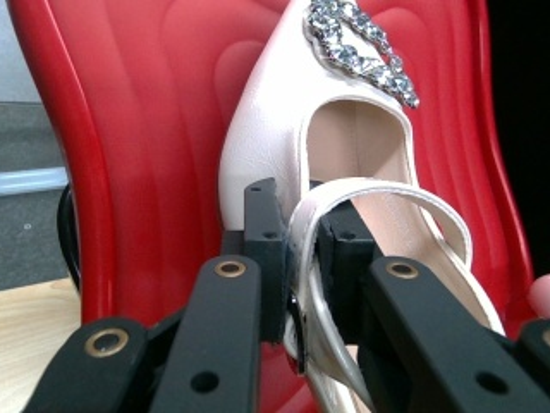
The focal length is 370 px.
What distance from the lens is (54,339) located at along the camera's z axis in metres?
0.422

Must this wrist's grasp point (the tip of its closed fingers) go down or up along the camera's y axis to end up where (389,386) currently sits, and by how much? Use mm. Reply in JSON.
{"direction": "down", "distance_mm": 26}

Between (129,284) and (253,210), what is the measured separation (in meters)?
0.077

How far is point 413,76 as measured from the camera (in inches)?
9.35

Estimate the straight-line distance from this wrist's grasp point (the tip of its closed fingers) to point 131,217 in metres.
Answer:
0.068

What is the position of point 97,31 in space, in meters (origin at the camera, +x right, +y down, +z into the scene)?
(-0.069, -0.068, 0.139)

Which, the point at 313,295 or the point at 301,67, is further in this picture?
the point at 301,67

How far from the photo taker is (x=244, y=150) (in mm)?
133

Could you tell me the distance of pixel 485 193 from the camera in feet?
0.869

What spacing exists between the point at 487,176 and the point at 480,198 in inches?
0.69

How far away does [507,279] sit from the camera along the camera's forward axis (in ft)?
0.875

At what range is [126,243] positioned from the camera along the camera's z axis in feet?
0.466

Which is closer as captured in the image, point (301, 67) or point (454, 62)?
point (301, 67)

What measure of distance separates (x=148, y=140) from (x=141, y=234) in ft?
0.126

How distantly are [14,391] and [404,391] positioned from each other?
46.9 centimetres

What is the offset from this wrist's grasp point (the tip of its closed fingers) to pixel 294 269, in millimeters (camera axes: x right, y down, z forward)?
(1, 9, -22)

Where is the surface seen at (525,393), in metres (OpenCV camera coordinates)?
(0.031, 0.024, 0.049)

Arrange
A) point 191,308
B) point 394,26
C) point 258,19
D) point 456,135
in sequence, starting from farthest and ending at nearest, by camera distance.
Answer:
point 456,135
point 394,26
point 258,19
point 191,308

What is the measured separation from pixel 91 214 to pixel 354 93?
0.368ft

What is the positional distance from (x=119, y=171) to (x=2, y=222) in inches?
48.52

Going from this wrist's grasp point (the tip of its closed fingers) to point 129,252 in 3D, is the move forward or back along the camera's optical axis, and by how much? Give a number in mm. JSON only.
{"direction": "forward", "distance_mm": 30}

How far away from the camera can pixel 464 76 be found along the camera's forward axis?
0.859ft

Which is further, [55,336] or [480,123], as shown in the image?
[55,336]

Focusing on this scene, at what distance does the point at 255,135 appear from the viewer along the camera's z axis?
5.20 inches

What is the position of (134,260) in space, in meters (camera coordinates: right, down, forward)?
(-0.056, 0.021, 0.144)

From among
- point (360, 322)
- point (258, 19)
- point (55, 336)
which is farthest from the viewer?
point (55, 336)

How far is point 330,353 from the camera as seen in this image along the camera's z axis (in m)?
0.083
